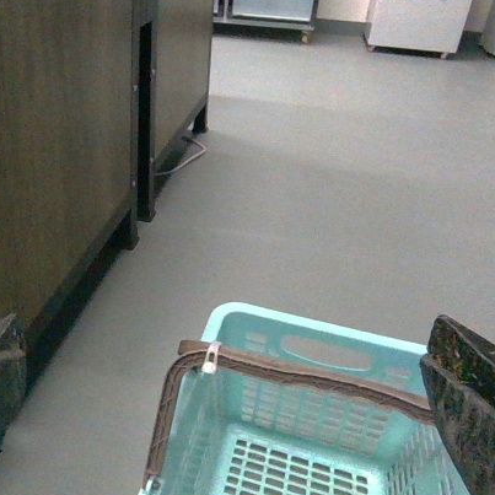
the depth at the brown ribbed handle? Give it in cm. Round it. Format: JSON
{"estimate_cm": 38}
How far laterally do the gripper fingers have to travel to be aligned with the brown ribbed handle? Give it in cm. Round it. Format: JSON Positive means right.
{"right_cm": 5}
